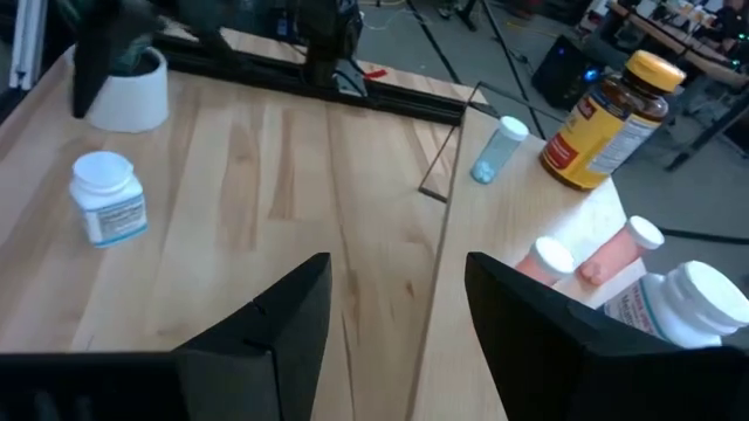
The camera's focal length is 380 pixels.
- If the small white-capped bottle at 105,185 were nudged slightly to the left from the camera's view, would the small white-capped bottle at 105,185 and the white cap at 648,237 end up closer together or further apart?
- Further apart.
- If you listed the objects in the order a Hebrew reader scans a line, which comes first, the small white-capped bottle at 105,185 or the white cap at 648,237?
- The white cap.
